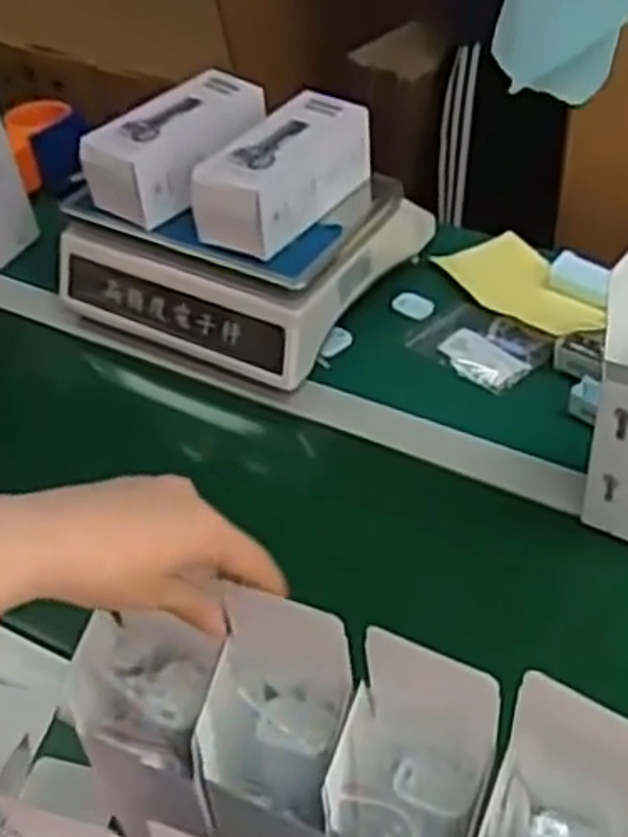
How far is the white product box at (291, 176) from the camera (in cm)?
90.4
